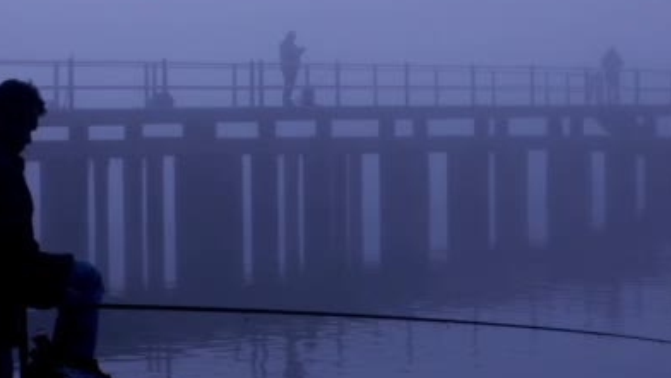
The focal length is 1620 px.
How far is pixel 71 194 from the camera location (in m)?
19.5

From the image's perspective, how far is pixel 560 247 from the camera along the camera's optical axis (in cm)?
2408

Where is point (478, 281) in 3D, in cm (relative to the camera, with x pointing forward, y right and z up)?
(1898, 167, -108)

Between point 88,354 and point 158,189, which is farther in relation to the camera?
point 158,189

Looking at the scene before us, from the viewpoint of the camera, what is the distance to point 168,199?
36.1 meters

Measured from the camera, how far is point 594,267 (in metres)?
20.9

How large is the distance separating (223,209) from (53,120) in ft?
10.4

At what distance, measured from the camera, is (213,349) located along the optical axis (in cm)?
1294

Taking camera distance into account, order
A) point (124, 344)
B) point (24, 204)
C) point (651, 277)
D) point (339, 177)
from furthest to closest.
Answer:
point (339, 177) > point (651, 277) > point (124, 344) > point (24, 204)

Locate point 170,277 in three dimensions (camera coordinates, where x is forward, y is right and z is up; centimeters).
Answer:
(1931, -196, -106)

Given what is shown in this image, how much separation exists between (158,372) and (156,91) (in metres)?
10.4

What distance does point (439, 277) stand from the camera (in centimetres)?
1948

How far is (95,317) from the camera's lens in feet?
13.3

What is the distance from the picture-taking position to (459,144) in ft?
84.4

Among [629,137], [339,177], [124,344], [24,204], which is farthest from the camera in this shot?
[629,137]

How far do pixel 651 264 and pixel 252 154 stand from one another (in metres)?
5.53

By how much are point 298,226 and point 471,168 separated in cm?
372

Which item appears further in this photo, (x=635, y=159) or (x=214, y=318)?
(x=635, y=159)

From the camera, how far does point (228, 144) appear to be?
21528 mm

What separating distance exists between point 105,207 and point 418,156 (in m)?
6.28

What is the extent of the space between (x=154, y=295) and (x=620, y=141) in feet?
42.7

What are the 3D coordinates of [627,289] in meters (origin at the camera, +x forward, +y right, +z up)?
(18.25, 3.29, -1.14)

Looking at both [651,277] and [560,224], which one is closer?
[651,277]
